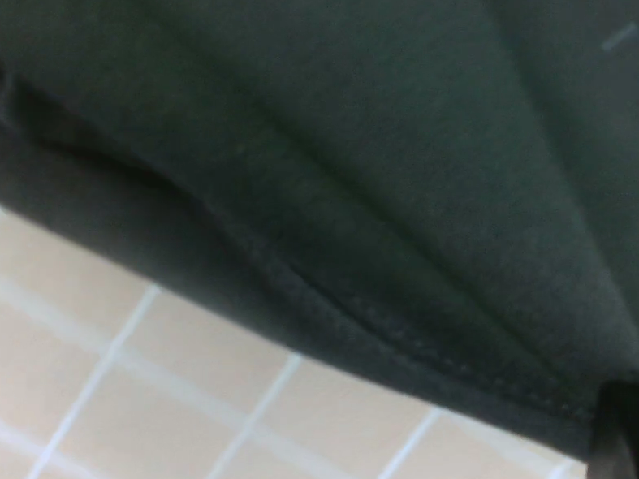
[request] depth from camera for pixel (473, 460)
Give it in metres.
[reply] Somewhere near 0.246 metres.
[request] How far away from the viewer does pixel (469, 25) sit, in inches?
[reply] Looks like 7.5 inches.
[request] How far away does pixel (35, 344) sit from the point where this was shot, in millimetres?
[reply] Roughly 229 millimetres.
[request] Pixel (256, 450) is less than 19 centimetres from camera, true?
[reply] no
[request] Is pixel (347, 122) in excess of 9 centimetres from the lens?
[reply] yes
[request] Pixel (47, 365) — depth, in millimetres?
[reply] I'd estimate 231 millimetres.
